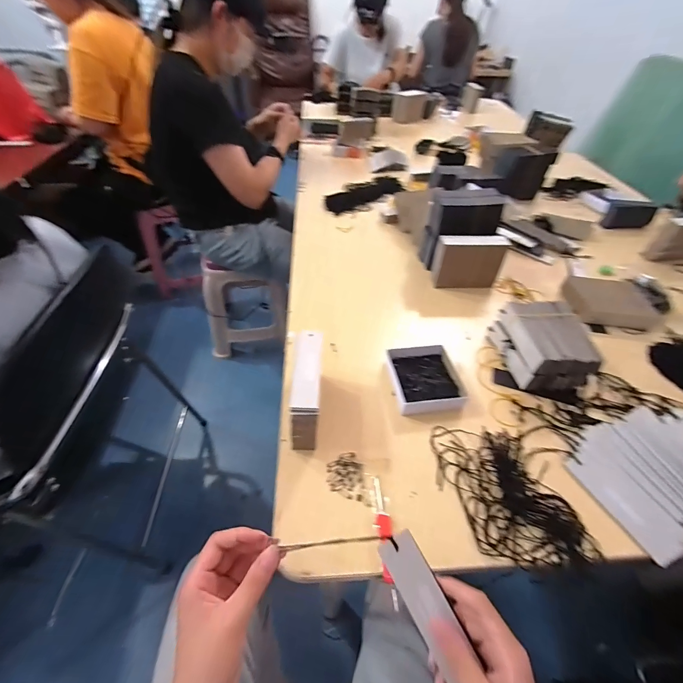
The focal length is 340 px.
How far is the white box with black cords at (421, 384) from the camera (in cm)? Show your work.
Edge pixels: (393, 385), (458, 376)
Actual size ≈ 10.0 cm
Apparent size = √((458 - 393)² + (385 - 376)²) = 66 px
Depth = focal length × actual size / apparent size = 340 × 10.0 / 66 = 51.5 cm
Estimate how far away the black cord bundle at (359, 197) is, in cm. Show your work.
Edge pixels: (325, 208), (397, 179)
Actual size ≈ 22.7 cm
Apparent size = √((397 - 325)² + (208 - 179)²) = 78 px
Depth = focal length × actual size / apparent size = 340 × 22.7 / 78 = 98.9 cm
